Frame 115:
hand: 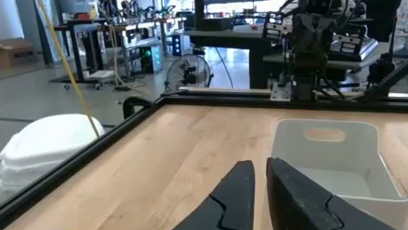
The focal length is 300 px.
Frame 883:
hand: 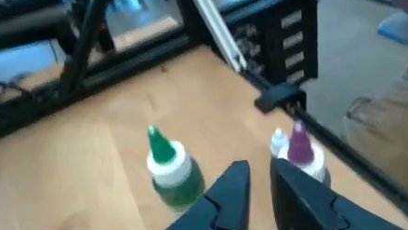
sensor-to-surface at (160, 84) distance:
17.7 inches
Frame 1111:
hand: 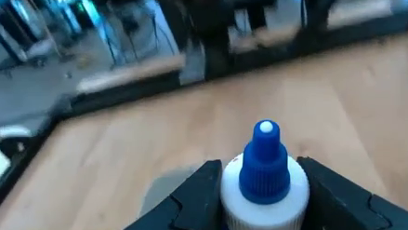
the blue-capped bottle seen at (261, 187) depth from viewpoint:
3.2 inches
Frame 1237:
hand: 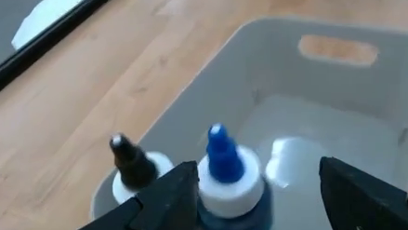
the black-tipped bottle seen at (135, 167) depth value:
4.7 inches
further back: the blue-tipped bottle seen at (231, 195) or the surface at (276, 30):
the surface at (276, 30)
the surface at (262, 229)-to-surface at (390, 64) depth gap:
3.6 inches
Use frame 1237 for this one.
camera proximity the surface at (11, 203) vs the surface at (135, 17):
the surface at (11, 203)
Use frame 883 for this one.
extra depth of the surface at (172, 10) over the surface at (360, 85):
49.0 inches
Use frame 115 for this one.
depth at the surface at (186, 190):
17.4 inches
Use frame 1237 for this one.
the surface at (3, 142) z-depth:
13.3 inches
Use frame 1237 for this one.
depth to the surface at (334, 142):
9.3 inches
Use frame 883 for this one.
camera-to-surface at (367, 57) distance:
63.3 inches
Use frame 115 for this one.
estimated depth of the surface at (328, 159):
17.5 inches
